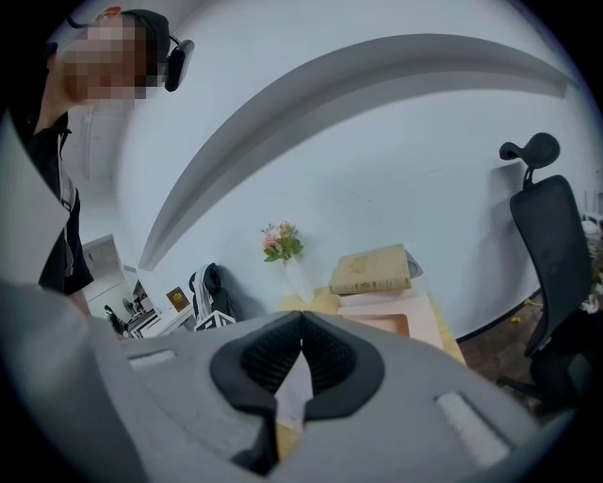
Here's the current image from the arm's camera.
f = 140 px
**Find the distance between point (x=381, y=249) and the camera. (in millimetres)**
roughly 425 millimetres

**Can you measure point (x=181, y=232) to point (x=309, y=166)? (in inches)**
roughly 40.8 inches

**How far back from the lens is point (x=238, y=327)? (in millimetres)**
roughly 74 millimetres

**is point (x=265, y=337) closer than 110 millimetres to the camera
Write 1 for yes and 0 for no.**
1

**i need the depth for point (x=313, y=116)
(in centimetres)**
roughly 42.8 centimetres

